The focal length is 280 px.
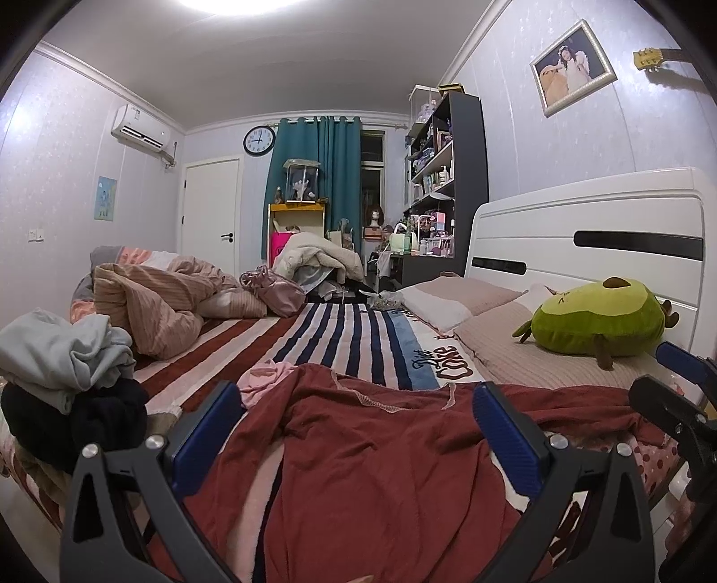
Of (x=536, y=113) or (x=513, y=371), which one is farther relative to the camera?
(x=536, y=113)

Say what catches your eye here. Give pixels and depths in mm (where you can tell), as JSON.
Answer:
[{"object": "small pink garment", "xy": [265, 379], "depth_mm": 534}, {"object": "green avocado plush", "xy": [596, 318]}, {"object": "bunched pink-striped duvet", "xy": [157, 305], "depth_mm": 615}, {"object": "striped blanket", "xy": [340, 337], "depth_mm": 972}, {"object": "dark red garment", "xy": [381, 457], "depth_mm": 349}, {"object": "white headboard", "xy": [582, 242], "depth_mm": 687}]

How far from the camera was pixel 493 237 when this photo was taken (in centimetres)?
132.4

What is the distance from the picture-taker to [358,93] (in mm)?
2405

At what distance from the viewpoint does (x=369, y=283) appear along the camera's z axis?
257.4cm

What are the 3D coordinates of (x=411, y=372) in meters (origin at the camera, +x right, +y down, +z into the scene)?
(0.141, 0.178, 0.688)

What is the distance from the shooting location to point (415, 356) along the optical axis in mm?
791

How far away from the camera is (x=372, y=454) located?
357 mm

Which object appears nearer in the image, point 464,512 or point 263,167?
point 464,512

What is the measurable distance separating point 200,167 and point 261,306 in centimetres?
291.9

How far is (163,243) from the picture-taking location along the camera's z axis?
2.65 m

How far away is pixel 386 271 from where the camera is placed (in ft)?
6.67

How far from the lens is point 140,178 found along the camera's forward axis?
202.4 cm

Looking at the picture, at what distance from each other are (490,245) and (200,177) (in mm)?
3385

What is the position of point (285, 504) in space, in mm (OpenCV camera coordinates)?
(-84, 237, 255)

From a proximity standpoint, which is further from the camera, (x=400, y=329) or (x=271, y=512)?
(x=400, y=329)

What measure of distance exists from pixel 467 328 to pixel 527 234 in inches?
22.27

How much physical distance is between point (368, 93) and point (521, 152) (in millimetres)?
2109
